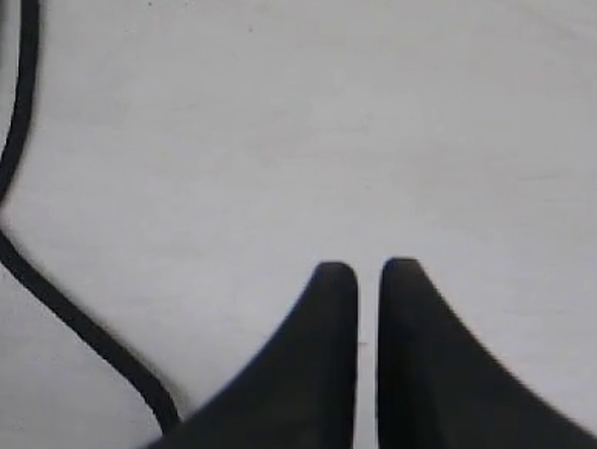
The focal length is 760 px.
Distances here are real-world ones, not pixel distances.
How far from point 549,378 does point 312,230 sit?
0.342 ft

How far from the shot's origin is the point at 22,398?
0.929 feet

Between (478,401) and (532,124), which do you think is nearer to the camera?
(478,401)

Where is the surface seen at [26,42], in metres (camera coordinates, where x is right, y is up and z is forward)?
(-0.108, 0.073, 0.305)

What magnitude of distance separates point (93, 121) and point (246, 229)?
7.5 cm

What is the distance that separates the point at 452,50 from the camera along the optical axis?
1.031 ft

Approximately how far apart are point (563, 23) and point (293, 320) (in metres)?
0.268

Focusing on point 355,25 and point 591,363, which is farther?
point 355,25

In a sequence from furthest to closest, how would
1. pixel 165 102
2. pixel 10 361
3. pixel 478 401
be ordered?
pixel 165 102, pixel 10 361, pixel 478 401

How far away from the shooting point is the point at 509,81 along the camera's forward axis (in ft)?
1.023

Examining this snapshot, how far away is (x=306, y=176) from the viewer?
0.302 m

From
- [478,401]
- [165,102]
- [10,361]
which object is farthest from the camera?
[165,102]

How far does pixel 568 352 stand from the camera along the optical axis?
28.9 cm

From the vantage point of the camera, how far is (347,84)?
0.310 meters

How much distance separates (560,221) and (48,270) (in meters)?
0.197

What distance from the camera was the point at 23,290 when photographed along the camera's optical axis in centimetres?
29.1

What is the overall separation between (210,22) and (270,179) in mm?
73

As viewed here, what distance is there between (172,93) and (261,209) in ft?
0.198

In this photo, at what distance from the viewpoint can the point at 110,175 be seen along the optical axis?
300mm

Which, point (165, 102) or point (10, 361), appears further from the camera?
point (165, 102)

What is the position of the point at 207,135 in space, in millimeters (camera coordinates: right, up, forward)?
(-36, 36, 304)

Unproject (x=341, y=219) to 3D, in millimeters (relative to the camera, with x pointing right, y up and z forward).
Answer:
(17, 2, 298)

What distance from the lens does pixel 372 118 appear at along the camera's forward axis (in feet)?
1.009
